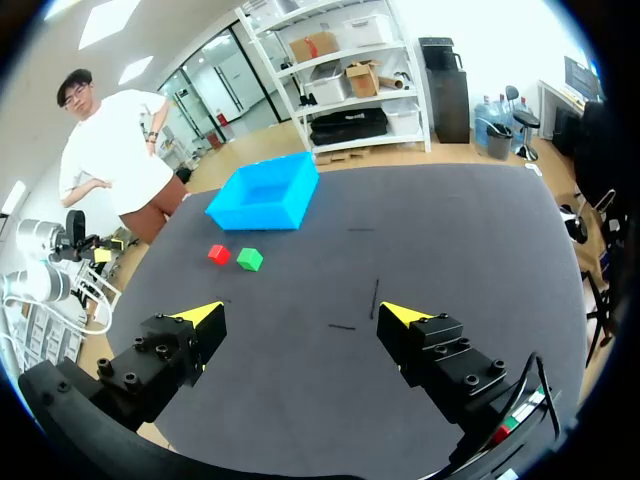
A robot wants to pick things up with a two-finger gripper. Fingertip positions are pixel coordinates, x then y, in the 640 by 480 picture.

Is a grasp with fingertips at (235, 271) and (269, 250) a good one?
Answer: Yes

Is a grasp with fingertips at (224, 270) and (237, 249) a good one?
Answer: No

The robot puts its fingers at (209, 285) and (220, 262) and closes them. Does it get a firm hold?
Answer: No

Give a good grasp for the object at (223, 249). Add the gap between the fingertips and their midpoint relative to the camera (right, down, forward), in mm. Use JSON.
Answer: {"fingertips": [[215, 268], [228, 247]], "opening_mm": 54, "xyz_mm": [-187, 52, 427]}

